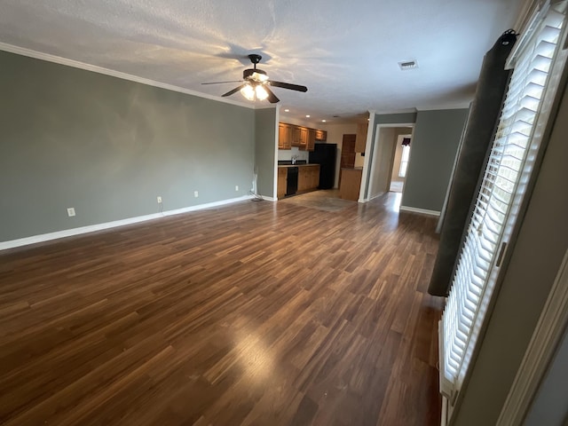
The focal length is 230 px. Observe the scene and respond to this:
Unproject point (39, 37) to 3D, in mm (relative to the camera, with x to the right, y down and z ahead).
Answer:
(-2598, -1863, 2393)

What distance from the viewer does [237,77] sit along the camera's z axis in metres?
3.46

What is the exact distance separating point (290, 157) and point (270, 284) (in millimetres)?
6224

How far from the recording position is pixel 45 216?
3.17 metres

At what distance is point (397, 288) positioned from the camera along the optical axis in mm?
2371

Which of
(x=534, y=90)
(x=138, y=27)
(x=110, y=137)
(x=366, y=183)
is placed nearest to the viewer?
(x=534, y=90)

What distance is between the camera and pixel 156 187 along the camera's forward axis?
14.1 feet

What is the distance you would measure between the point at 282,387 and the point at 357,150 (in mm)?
6006

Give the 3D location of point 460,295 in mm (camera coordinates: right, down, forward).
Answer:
(1123, 523, 1436)

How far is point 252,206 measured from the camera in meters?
5.58

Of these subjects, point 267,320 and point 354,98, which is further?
point 354,98

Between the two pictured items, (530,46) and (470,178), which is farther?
(470,178)

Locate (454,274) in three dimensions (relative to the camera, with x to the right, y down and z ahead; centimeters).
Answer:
(144, 52, 189)

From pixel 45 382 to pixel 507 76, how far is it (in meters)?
3.42

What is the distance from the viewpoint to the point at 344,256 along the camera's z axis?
9.98ft

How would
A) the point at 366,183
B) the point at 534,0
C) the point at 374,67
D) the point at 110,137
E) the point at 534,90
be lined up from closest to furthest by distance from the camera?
the point at 534,90 → the point at 534,0 → the point at 374,67 → the point at 110,137 → the point at 366,183

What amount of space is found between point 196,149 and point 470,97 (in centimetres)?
532

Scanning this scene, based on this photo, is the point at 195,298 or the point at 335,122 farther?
the point at 335,122

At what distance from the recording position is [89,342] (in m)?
1.63

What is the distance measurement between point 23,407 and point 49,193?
9.89ft

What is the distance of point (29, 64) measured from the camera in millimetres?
2785

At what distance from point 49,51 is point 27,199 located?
1890 mm

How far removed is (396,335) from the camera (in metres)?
1.78
